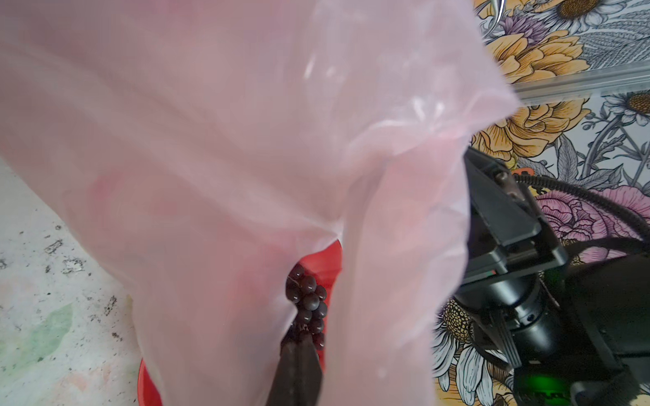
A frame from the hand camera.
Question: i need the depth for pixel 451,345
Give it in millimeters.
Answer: around 697mm

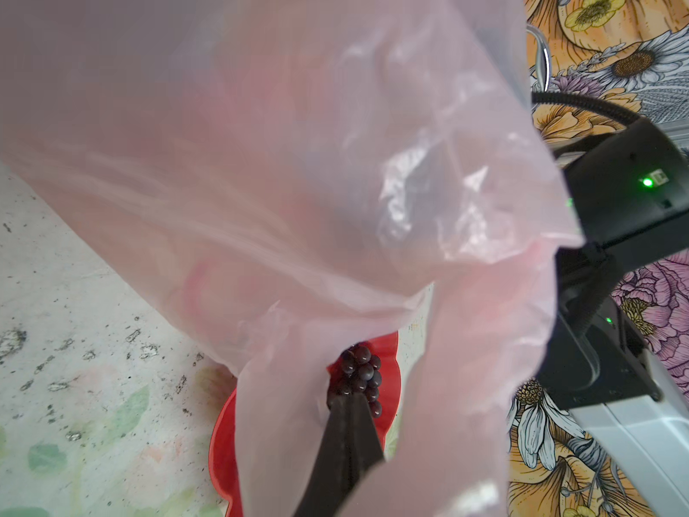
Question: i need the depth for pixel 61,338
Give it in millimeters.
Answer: around 184mm

